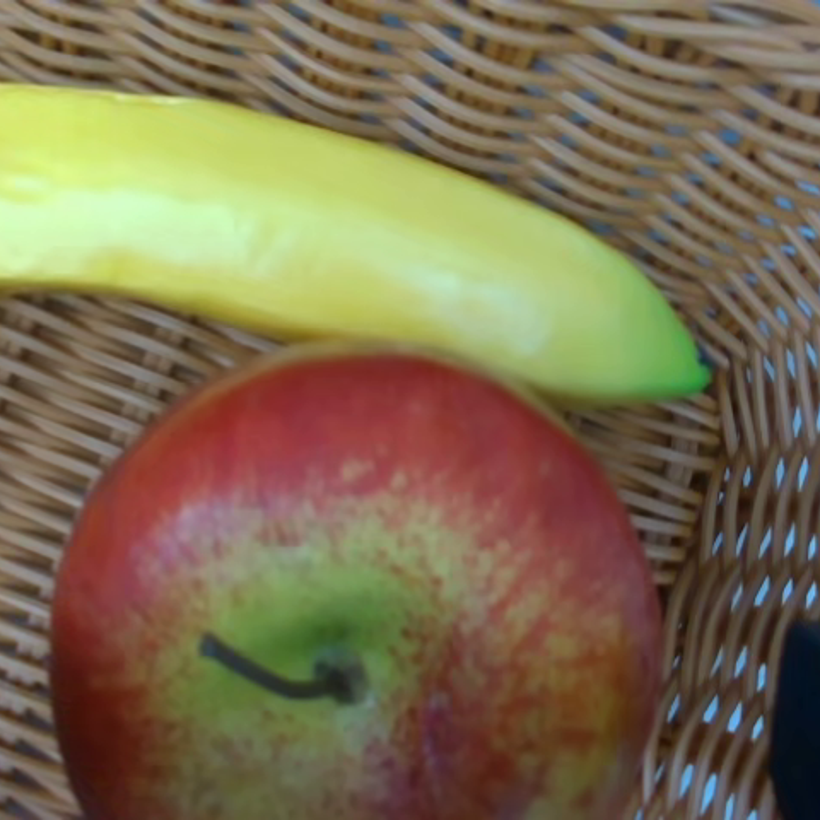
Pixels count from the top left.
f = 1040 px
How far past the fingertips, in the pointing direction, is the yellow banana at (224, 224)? 5.4 centimetres.
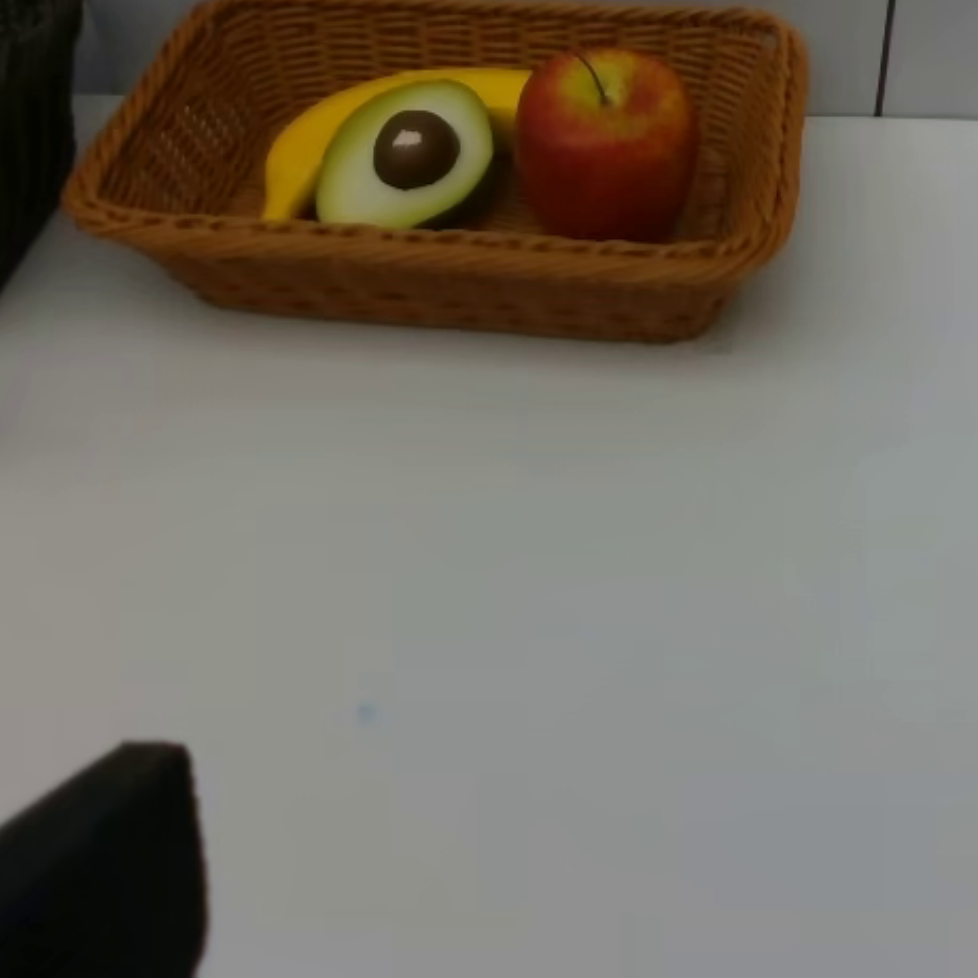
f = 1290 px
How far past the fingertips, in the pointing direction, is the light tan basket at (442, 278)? 43.1 centimetres.
